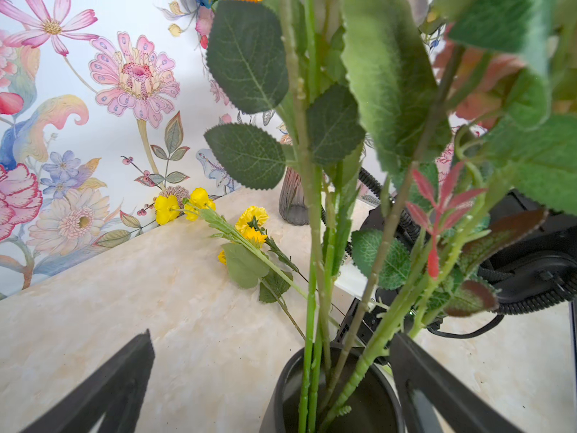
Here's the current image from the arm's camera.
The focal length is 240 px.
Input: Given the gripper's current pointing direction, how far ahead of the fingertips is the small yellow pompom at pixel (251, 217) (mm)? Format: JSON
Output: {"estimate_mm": 411}
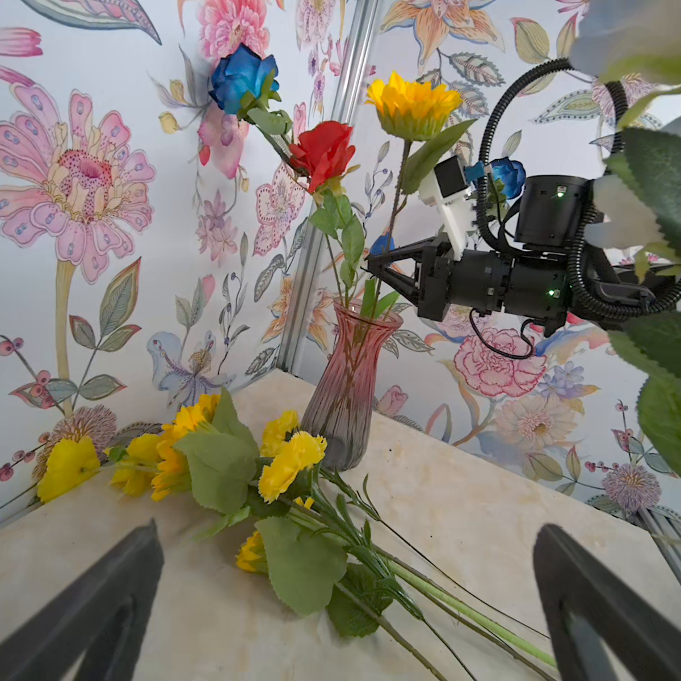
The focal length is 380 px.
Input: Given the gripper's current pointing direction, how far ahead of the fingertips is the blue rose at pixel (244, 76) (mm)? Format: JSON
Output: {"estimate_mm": 401}
